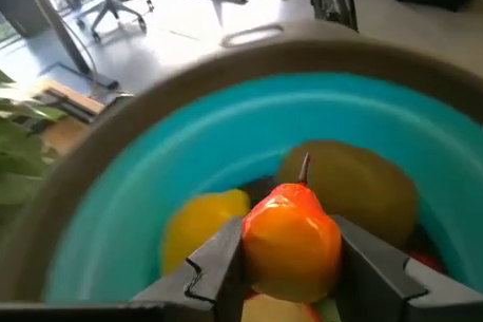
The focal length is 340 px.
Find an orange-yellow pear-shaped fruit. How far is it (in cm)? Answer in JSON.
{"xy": [289, 232], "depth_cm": 8.3}
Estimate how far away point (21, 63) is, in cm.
264.6
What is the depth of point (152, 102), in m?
0.17
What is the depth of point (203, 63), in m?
0.17
